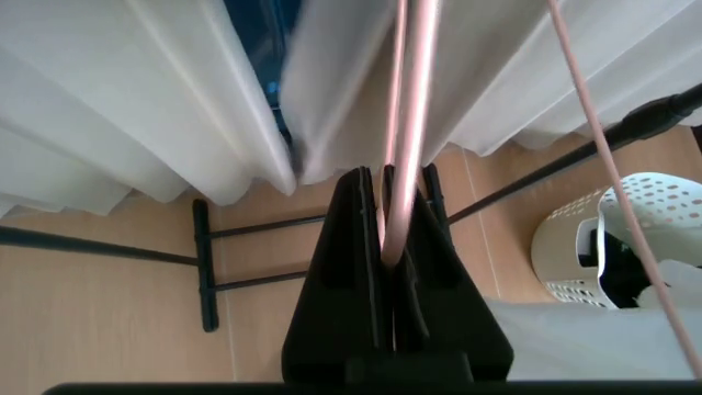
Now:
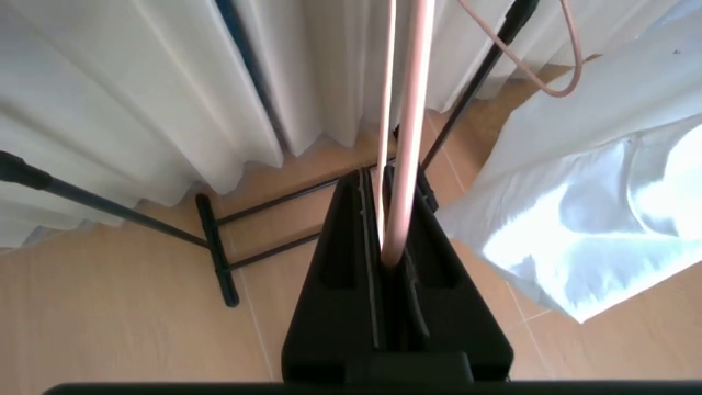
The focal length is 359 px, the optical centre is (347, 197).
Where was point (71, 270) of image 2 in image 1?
[47, 256]
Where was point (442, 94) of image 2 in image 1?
[487, 140]
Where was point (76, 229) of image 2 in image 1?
[60, 212]
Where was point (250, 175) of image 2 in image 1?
[256, 191]
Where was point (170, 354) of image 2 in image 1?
[134, 371]
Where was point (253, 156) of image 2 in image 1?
[262, 173]
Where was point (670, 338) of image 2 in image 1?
out of view
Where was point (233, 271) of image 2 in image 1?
[218, 293]
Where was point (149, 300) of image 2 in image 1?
[123, 306]
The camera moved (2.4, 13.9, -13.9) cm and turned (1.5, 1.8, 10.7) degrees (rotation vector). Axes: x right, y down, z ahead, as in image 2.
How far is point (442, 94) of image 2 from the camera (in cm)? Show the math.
Match in image 1: (487, 140)
Lens distortion: small
Corrected for the turn = (487, 140) rotated by (-1.5, -1.8, -10.7) degrees = (462, 127)
Parallax in y = 127 - 94 = 33 px
Pixels from centre = 127 - 197 = -70 px
Depth = (focal length × move down - pixels from centre × move ahead) / parallax = (359 × 13.9 - (-70) × (-13.9)) / 33 = (4990.1 - 973) / 33 = 4017.1 / 33 = 121.7 cm
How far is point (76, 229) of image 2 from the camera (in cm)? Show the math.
Match in image 1: (60, 212)
Lens distortion: small
Corrected for the turn = (60, 212) rotated by (-1.5, -1.8, -10.7) degrees = (49, 278)
Parallax in y = 278 - 229 = 49 px
Pixels from centre = 278 - 197 = 81 px
Depth = (focal length × move down - pixels from centre × move ahead) / parallax = (359 × 13.9 - 81 × (-13.9)) / 49 = (4990.1 - (-1125.9)) / 49 = 6116 / 49 = 124.8 cm
